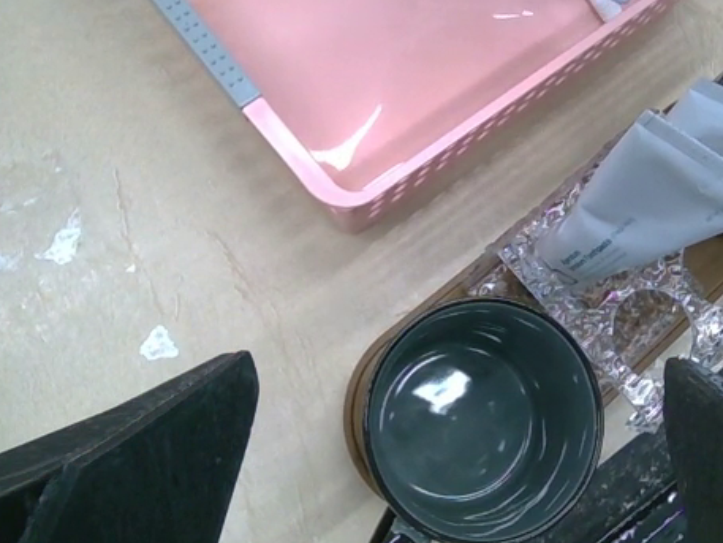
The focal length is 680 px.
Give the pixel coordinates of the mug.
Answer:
[486, 420]

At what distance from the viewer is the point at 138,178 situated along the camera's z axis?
15.09 inches

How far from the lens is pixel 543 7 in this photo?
1.338 ft

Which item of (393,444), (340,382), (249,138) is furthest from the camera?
(249,138)

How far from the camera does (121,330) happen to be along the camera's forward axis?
14.43 inches

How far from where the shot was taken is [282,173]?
385 mm

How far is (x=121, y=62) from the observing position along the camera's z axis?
397 mm

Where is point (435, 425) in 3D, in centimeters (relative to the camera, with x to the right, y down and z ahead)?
(3.6, 7.3, 32.4)

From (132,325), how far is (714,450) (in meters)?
0.312

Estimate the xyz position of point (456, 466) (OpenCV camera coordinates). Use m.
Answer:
(0.045, 0.091, 0.319)

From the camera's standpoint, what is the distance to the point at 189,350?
36.5 centimetres

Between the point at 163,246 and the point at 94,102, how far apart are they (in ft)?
0.288

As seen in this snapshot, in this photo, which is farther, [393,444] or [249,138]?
[249,138]

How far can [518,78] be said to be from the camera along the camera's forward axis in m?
0.399

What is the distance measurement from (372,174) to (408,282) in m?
0.064

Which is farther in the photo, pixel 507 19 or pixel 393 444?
pixel 507 19

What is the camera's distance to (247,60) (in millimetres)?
397

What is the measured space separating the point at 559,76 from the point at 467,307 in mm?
161
